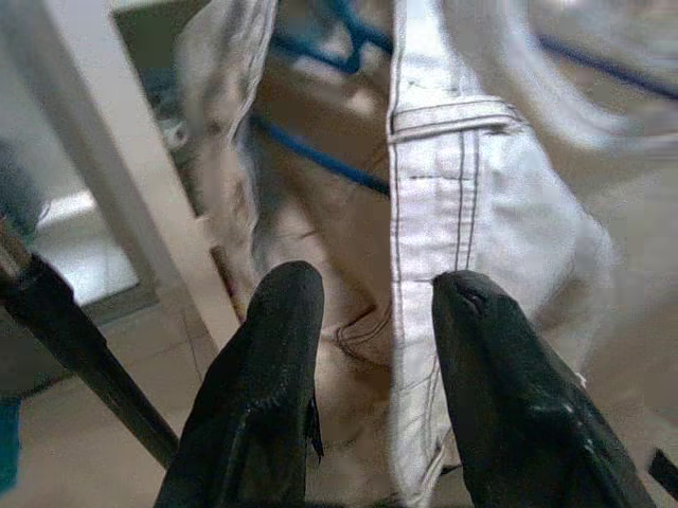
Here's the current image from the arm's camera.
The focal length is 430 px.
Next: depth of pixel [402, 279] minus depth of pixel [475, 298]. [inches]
2.3 inches

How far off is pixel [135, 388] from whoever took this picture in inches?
13.8 inches

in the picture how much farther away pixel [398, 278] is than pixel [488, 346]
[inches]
2.7 inches

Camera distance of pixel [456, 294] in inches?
3.4 inches

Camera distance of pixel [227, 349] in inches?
2.8 inches

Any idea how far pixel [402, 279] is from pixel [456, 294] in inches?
2.1 inches

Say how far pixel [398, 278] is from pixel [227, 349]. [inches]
3.1 inches

